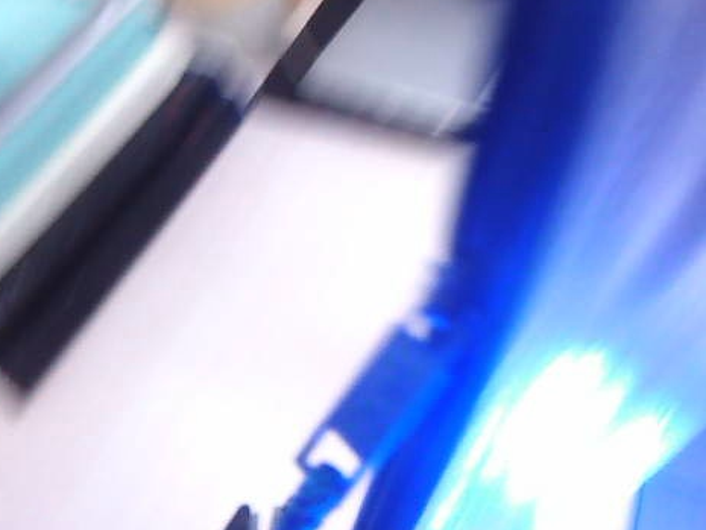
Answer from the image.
How far does the camera sit from the spot at pixel (85, 448), in centimeters?
37.6 cm.

depth from camera for the spot at pixel (134, 321)
Answer in centimeters.
42.7 cm.

Depth reading at the spot at pixel (272, 327), in centimeters?
41.9 cm.

How far does the spot at pixel (82, 462) lie from the point of view of this shot, in centimeters?
37.1 cm.

So how far away from us is the spot at pixel (26, 419) in this picture, in centimeters?
38.8 cm.

how far is the spot at pixel (26, 419) from the spot at pixel (82, 462) in real life
Answer in centimeters.
4.7 cm.

What is the direct line distance between the spot at pixel (132, 299) and the spot at pixel (134, 321), in centimeters?
1.7 cm.

Please estimate how far the spot at pixel (401, 261) lies from the spot at pixel (272, 327). Answer in centimeters.
9.4 cm.

